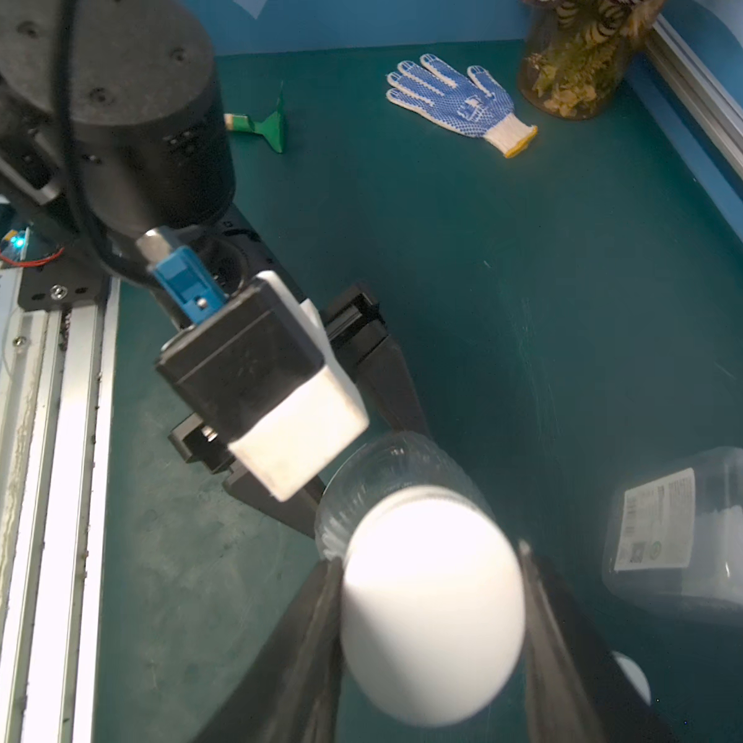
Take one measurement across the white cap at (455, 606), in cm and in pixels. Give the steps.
Real size ≈ 3.7 cm
Opposite edges: (341, 604), (524, 608)
Size in pixels = √((524 - 341)² + (608 - 604)²) = 183 px
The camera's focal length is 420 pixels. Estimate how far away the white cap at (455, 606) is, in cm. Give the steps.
Distance from the camera = focal length · real size / size in pixels = 420 · 3.7 / 183 = 8.5 cm
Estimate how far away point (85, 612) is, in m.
0.298
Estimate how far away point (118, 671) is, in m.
0.285
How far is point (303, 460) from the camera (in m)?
0.107
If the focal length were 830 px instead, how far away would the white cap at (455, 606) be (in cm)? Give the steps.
Distance from the camera = focal length · real size / size in pixels = 830 · 3.7 / 183 = 16.8 cm
